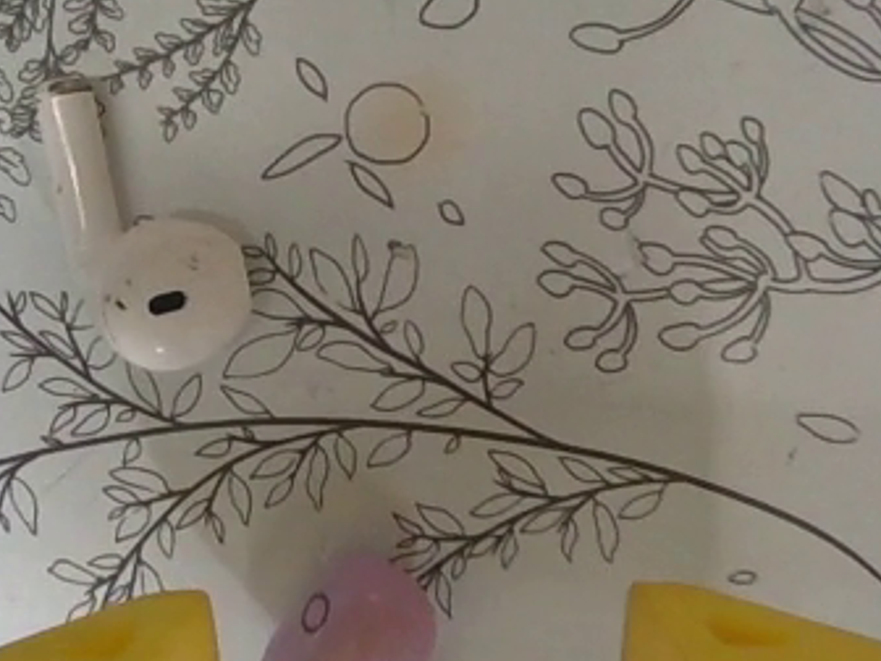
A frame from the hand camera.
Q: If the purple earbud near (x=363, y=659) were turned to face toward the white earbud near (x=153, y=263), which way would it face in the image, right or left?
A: Left.
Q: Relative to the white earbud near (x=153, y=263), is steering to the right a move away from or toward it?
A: Away from.
